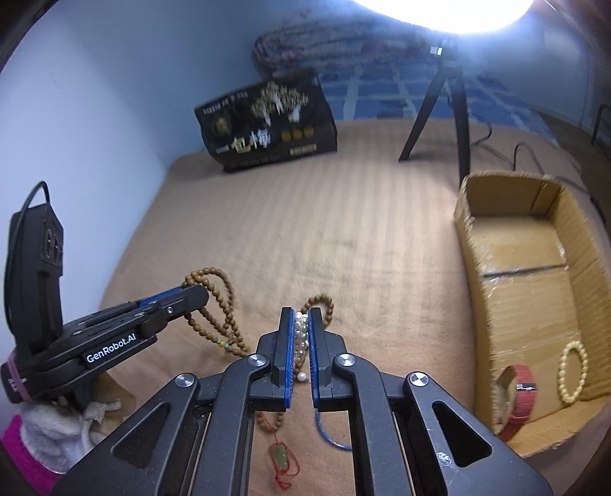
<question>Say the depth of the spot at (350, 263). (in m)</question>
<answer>About 0.250 metres.</answer>
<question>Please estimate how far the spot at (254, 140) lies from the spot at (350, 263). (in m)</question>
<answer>The distance is about 0.277 metres.</answer>
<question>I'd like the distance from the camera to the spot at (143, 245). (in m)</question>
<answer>Around 0.415 metres.</answer>
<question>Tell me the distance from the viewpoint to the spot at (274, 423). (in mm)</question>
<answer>Somewhere near 178 millimetres.</answer>
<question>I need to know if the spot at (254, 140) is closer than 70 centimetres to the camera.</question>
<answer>yes</answer>
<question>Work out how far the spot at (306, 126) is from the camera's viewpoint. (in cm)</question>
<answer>Its depth is about 34.1 centimetres.</answer>
